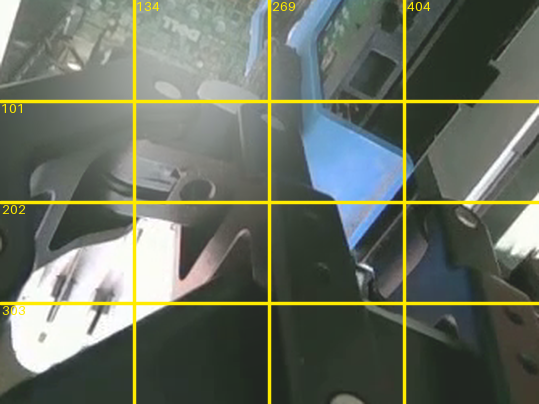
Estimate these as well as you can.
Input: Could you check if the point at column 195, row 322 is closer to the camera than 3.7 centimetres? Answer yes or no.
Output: no
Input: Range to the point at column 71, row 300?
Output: 57.5 centimetres
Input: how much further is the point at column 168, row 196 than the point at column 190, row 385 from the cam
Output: 3.7 centimetres
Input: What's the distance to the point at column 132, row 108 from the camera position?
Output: 9.9 centimetres
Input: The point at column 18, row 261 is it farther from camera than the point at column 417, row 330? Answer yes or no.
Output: no
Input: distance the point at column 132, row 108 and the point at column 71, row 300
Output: 51.0 centimetres
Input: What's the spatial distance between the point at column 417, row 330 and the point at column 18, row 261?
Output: 5.4 centimetres
